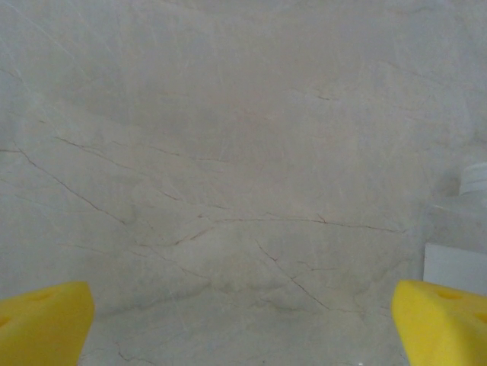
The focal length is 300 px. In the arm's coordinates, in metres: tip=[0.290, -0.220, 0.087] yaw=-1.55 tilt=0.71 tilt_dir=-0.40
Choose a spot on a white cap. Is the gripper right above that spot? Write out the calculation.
White cap: at (474, 174)
Going straight down, the gripper lands at: (198, 274)
Offset right in the image ≈ 0.205 m
Offset up in the image ≈ 0.063 m
Image right, in the arm's axes = (cos(yaw), sin(yaw)) = (cos(-1.55), sin(-1.55)) = (0.021, -1.000)
Image up, in the arm's axes = (-sin(yaw), cos(yaw)) = (1.000, 0.021)
Move = offset right * image right + offset up * image up = 0.205 * (0.021, -1.000) + 0.063 * (1.000, 0.021) = (0.067, -0.204) m
New position = tip + move = (0.290, -0.220) + (0.067, -0.204) = (0.357, -0.424) m
Distance to move = sqrt(0.067^2 + (-0.204)^2) = 0.215 m
Lined up (within 0.02 m)? 0.215 >= 0.02, so no
